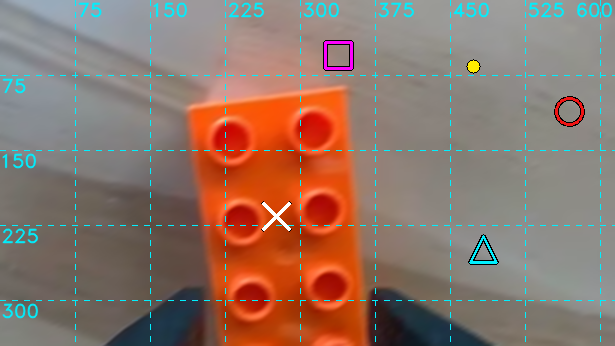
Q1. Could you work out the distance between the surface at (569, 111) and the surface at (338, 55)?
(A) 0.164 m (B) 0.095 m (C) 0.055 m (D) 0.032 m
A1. C

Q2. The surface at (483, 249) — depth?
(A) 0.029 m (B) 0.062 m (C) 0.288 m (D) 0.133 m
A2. D

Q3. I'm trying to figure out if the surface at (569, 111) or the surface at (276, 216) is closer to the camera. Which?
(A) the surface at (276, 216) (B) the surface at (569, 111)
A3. A

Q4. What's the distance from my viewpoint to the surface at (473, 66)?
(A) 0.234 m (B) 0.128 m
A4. B

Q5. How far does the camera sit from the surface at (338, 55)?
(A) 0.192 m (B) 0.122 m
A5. B

